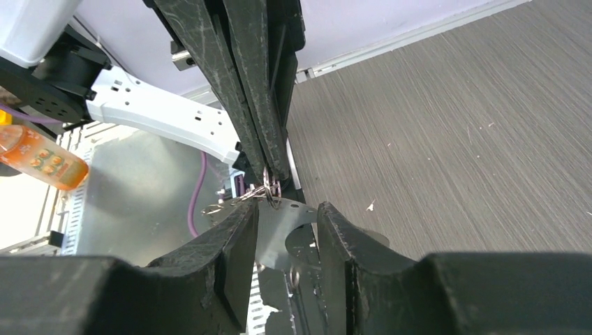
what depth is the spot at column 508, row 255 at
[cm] about 3.5 cm
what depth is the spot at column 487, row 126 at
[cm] about 49.6 cm
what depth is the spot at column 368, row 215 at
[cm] about 47.7 cm
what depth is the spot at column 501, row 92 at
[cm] about 52.0 cm
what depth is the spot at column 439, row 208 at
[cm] about 45.4 cm
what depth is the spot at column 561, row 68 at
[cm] about 51.3 cm
